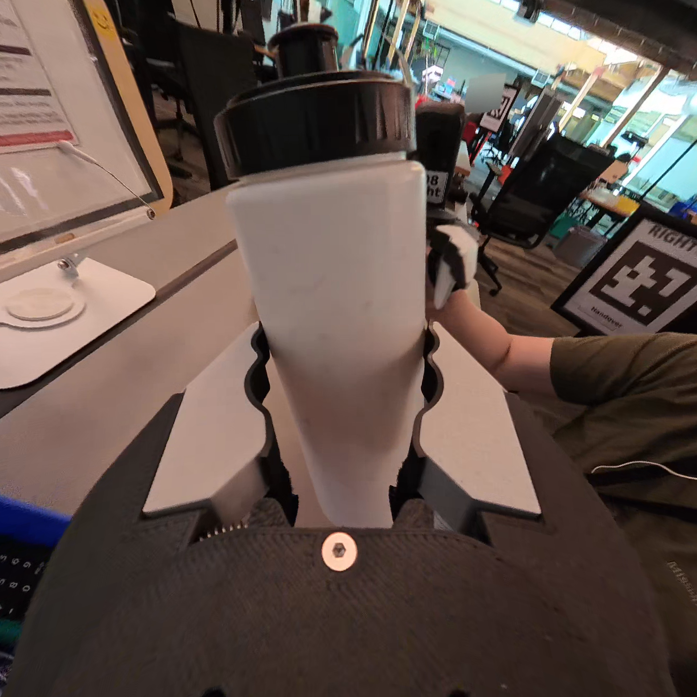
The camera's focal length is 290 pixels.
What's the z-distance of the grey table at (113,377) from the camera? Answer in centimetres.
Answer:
Close to 35.3 cm.
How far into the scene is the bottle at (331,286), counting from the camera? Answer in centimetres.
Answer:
Close to 9.1 cm.
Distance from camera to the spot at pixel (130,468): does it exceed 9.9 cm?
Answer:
No
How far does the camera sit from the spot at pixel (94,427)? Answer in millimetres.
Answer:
That's 312 mm.
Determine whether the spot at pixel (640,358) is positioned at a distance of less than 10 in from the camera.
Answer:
No
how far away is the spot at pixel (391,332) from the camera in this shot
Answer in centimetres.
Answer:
Depth: 10.5 cm.
